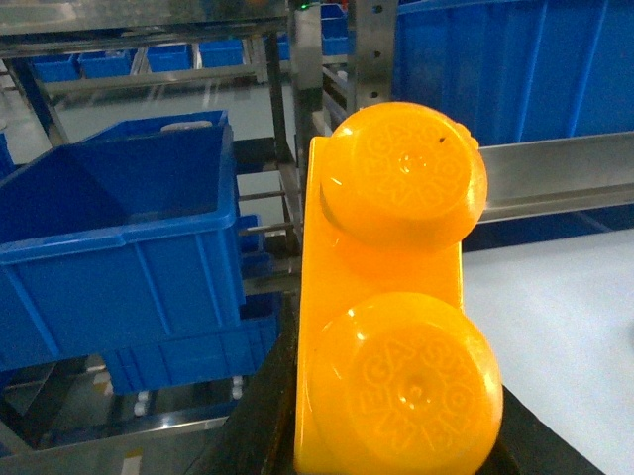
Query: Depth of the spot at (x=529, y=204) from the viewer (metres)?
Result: 0.493 m.
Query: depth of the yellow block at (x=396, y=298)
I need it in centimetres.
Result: 6.4 cm.
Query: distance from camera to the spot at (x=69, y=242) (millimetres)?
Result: 398 mm.
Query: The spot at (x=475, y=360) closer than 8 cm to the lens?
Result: Yes.
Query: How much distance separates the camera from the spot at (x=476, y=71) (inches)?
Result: 17.8 in.
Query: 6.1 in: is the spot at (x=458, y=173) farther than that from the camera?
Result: No.
